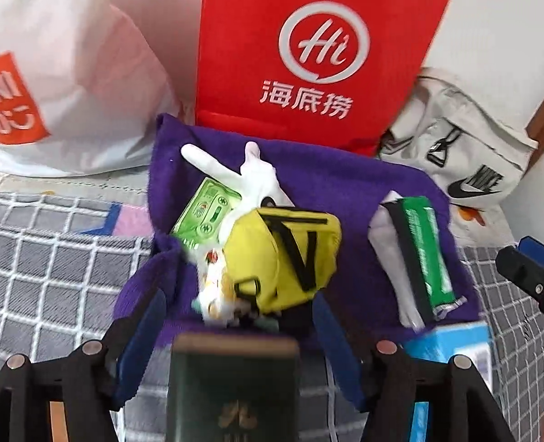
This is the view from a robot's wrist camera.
- Between point <97, 6> and point <87, 284>, which is at greater depth?
- point <87, 284>
- What distance separates point <171, 239> from the camera?
- 20.9cm
- Tell me how far into the scene point <1, 163> sits, measured from the camera.
- 20.4cm
- How far away from the viewer does point <275, 59> sit?
- 22.9cm
- What's the distance from my viewpoint to point <42, 224>?
- 20.6cm
- What depth would a depth sensor at the camera report for point <414, 309>?
- 23.3cm
- Using depth, how far is point <97, 6> from point <42, 224>?
- 20.7cm
